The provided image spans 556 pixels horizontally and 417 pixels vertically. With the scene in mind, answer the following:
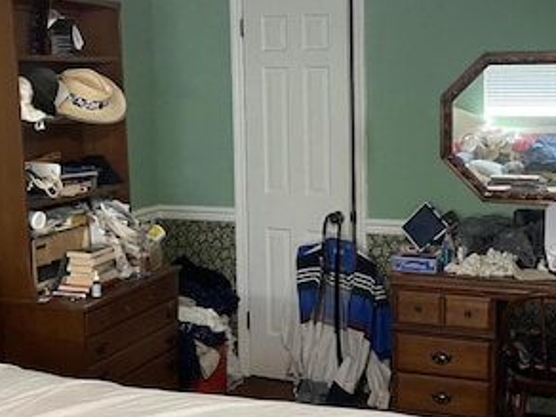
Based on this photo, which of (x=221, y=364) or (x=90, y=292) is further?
(x=221, y=364)

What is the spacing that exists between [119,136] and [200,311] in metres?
0.95

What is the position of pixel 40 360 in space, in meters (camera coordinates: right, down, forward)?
(-0.89, 0.57, 3.41)

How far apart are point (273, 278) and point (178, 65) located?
124 centimetres

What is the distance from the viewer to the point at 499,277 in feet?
11.9

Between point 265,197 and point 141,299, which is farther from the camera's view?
point 265,197

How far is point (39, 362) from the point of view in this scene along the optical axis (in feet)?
11.2

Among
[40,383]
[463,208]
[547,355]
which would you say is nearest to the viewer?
[40,383]

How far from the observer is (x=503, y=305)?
147 inches

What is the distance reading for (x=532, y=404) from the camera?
13.4ft

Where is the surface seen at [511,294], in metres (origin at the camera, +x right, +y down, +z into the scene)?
(0.97, 0.36, 3.53)

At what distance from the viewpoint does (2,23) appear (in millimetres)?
3262

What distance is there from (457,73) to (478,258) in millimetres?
921

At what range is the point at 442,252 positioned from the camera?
151 inches

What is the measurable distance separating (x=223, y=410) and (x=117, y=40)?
1.96m

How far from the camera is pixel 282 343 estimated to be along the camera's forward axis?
182 inches

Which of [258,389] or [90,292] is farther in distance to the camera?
[258,389]

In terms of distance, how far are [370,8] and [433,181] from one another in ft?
2.98

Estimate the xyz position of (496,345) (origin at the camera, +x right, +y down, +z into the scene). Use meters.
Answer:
(0.92, 0.58, 3.60)

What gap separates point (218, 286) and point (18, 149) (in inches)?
58.0

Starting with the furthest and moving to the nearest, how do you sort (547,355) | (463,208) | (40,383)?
1. (463,208)
2. (547,355)
3. (40,383)

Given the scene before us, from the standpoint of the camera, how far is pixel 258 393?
4.51 metres

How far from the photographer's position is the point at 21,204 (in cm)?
335
